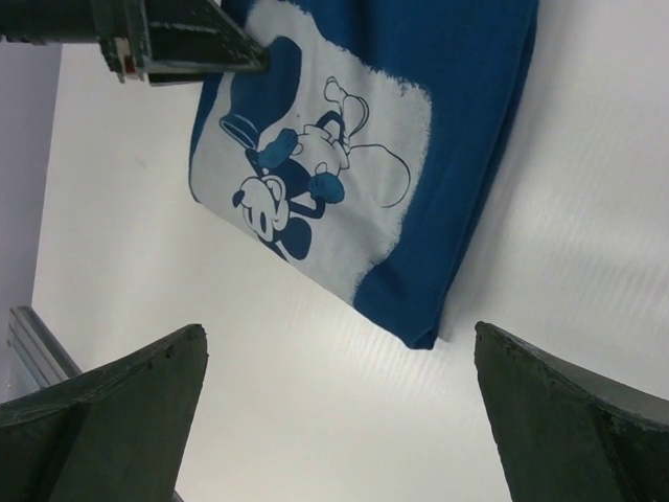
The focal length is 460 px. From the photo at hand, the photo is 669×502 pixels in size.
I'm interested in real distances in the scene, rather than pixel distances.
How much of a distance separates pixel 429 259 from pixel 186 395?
0.544 ft

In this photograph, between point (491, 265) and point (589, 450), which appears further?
point (491, 265)

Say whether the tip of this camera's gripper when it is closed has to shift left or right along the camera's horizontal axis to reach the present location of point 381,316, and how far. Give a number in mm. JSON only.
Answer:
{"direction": "right", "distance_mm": 27}

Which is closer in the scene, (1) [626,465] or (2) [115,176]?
(1) [626,465]

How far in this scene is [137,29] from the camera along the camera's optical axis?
0.863ft

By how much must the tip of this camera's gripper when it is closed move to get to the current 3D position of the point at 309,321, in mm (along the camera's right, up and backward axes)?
(-19, -22, -179)

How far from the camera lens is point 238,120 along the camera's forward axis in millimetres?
339

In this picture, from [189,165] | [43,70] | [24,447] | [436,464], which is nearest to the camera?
[24,447]

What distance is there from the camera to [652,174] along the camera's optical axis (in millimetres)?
196

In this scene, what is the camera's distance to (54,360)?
62.2cm

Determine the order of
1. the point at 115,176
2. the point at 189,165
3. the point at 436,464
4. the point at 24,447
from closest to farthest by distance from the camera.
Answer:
the point at 24,447, the point at 436,464, the point at 189,165, the point at 115,176

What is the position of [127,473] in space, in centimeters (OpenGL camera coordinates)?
(-4.3, -4.6, -9.3)

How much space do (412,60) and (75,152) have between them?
48.8cm

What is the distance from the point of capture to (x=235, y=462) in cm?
38.5

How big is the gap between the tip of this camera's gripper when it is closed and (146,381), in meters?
0.063

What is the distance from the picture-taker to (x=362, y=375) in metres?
0.298

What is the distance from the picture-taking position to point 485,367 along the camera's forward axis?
13.5cm

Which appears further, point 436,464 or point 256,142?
point 256,142

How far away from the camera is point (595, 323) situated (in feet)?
0.694

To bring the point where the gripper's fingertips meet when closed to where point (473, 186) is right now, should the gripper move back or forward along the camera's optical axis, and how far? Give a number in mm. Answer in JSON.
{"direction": "forward", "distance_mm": 93}

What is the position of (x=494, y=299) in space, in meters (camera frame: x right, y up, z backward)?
(0.086, -0.026, -0.242)

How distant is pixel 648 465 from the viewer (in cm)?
6.2

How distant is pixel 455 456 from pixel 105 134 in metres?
0.490

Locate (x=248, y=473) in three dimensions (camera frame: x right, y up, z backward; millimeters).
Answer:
(-72, -185, -376)

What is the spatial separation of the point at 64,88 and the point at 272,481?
54.4cm

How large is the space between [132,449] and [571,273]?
203mm

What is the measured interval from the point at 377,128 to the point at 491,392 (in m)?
0.181
